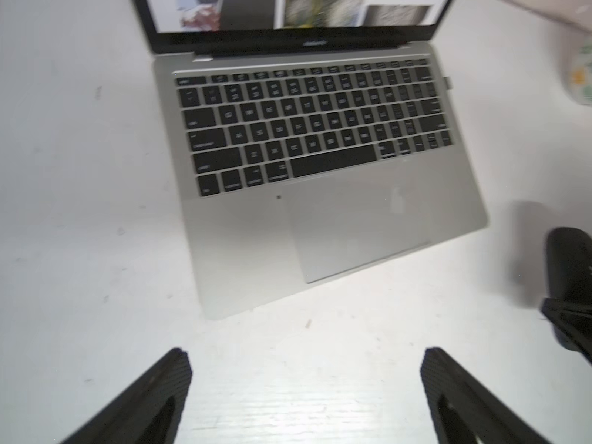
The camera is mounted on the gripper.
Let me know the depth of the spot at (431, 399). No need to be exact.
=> 9 cm
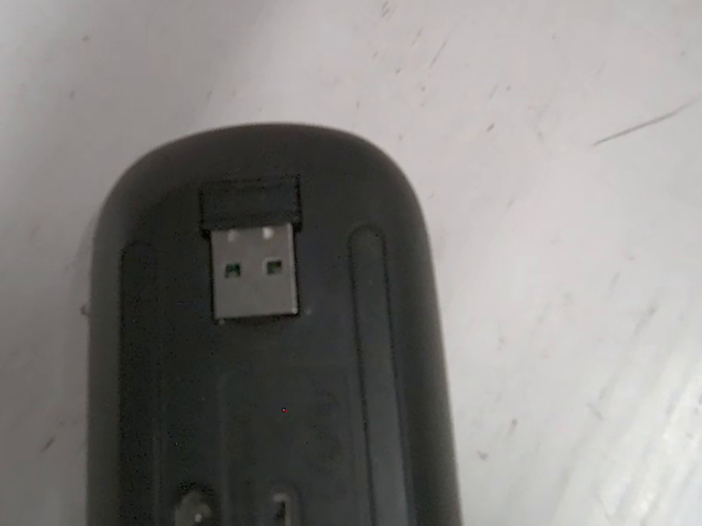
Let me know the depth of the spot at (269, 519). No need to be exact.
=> 8 cm
